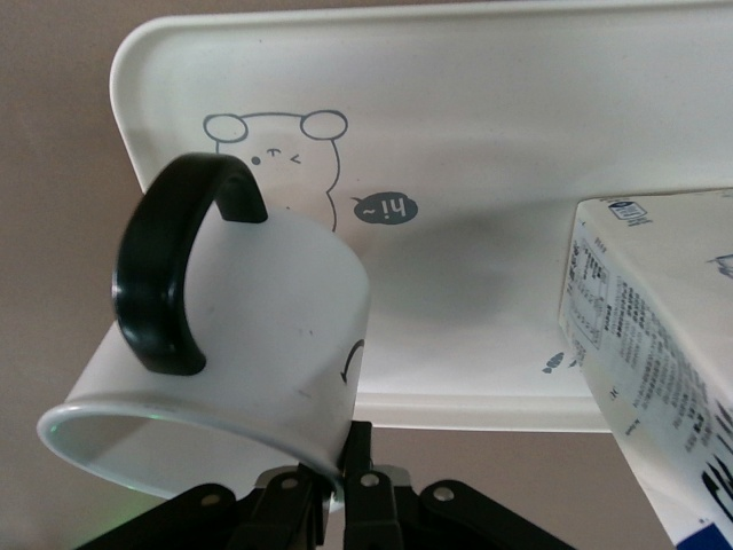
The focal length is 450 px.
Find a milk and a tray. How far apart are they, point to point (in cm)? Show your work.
Milk: pixel (659, 344), depth: about 13.7 cm
Tray: pixel (514, 127), depth: about 17.3 cm
Offset in the image plane: about 8.7 cm
Depth offset = 17.3 - 13.7 = 3.6 cm
Straight-line distance = sqrt(offset in the image plane^2 + depth offset^2) = sqrt(8.7^2 + 3.6^2) = 9.4 cm
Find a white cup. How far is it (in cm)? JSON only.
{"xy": [268, 344], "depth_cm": 12.1}
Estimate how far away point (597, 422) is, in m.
0.262
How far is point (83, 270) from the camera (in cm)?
23.2
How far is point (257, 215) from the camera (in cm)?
14.3
